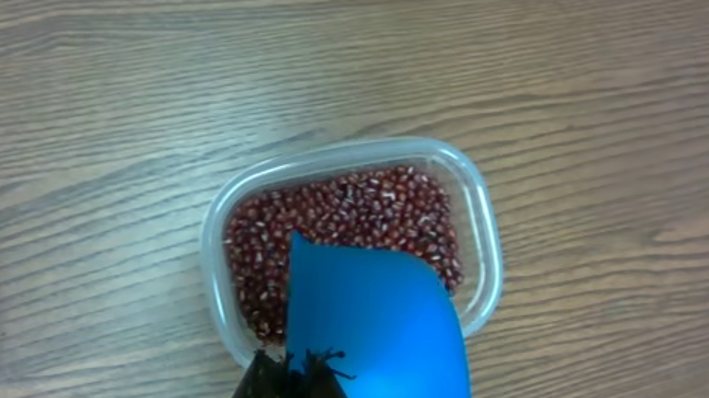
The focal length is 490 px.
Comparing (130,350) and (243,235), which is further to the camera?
(130,350)

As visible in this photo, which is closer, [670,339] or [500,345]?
[500,345]

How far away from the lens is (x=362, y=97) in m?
0.343

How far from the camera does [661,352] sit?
388 mm

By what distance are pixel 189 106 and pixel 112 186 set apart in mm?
72

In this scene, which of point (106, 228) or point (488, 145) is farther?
point (488, 145)

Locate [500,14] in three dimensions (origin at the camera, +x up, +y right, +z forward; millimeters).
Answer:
(136, 106, 373)

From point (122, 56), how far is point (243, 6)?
0.087 metres

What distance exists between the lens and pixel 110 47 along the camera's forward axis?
30.2 centimetres

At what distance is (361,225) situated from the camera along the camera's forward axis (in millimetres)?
300

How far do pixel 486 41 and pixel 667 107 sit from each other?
0.507ft

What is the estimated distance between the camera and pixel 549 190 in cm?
37.3

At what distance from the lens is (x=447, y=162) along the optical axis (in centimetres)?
28.0

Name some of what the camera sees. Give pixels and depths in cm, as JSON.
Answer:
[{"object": "small blue scoop", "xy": [385, 350], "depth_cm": 10.7}]

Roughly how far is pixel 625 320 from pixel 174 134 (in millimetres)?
351

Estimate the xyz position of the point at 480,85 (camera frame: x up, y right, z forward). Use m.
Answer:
(0.082, 0.089, 0.365)

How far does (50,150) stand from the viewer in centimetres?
28.9

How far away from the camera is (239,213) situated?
0.890 ft
